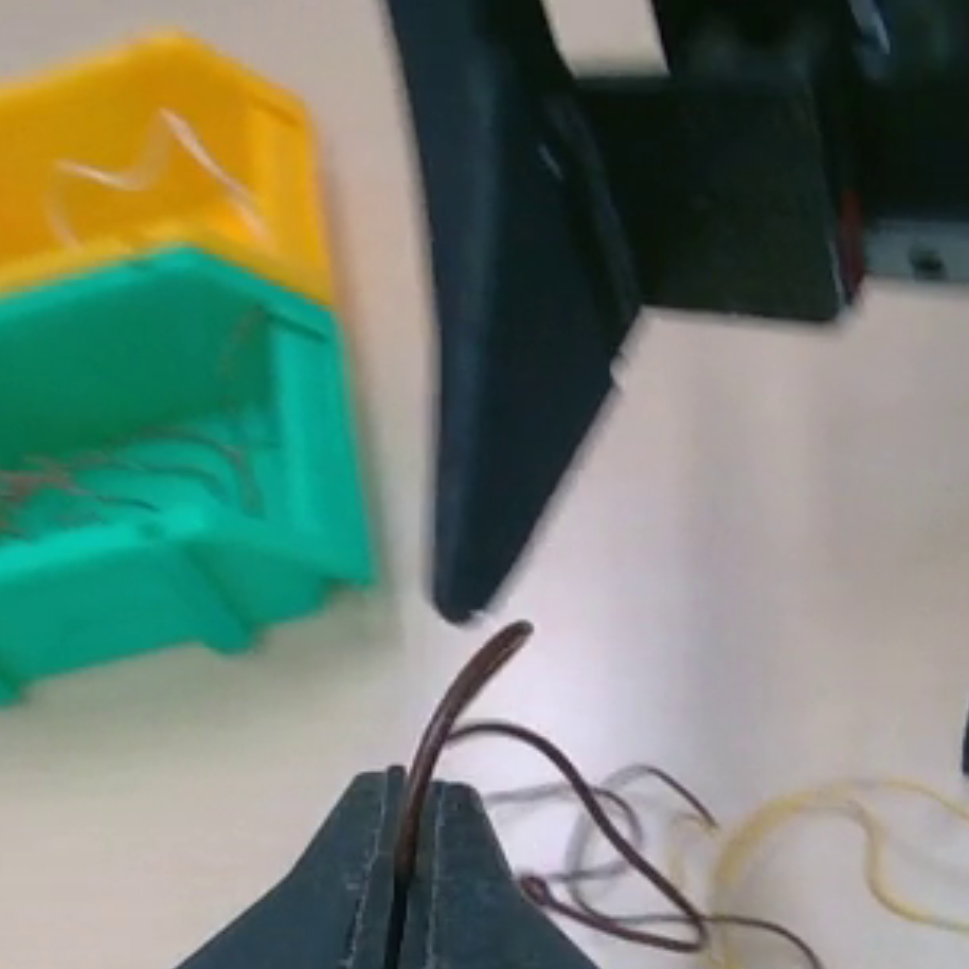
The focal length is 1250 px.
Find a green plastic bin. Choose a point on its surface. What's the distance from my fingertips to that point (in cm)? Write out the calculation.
Where the fingertips would meet: at (417, 801), depth ≈ 14.9 cm
Green plastic bin: at (100, 465), depth ≈ 49.0 cm
Ahead = object depth - fingertip depth = 49.0 - 14.9 = 34.1 cm
Right of the fingertips ≈ -13.9 cm
Down from the fingertips ≈ -9.5 cm
Total distance = sqrt(ahead^2 + right^2 + down^2) = sqrt(34.1^2 + (-13.9)^2 + (-9.5)^2) = 38.0 cm
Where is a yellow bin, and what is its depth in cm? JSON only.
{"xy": [144, 147], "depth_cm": 51.0}
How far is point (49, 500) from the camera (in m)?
0.485
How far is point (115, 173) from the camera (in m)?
0.517
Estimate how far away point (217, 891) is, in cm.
40.3
